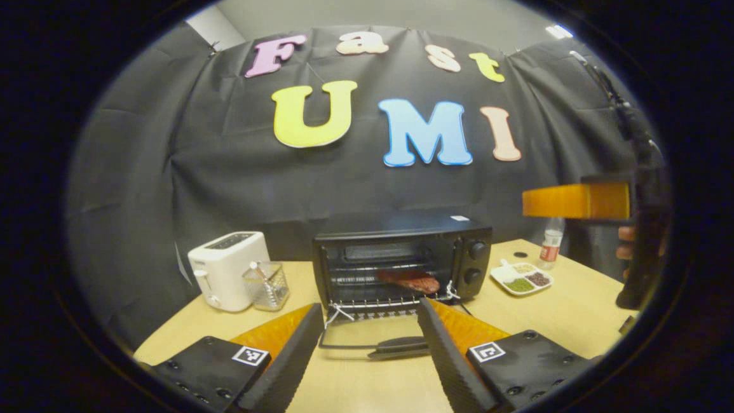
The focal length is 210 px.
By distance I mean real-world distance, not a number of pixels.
[request] I'd like to know the distance between point (340, 148) and point (368, 168). Roughly is fine.
[reply] A straight line from point (340, 148) to point (368, 168) would be 129 millimetres long.
[request] What's the straight distance from point (379, 240) over to point (221, 91)? Roughly is fine.
[reply] The distance of point (379, 240) from point (221, 91) is about 1046 millimetres.
[request] What is the distance between the camera and point (408, 356)? Roughly is fine.
[reply] From the look of it, point (408, 356) is 253 millimetres from the camera.
[request] Judge whether point (368, 168) lies more than 1500 millimetres away from the camera.
[reply] no
[request] Would you say point (379, 240) or point (428, 199) is farther from the camera?
[reply] Comparing point (379, 240) with point (428, 199), the object at greater depth is point (428, 199).
[request] At what distance from the camera does point (221, 91) appear? Roughly is fine.
[reply] In camera coordinates, point (221, 91) has a depth of 632 millimetres.
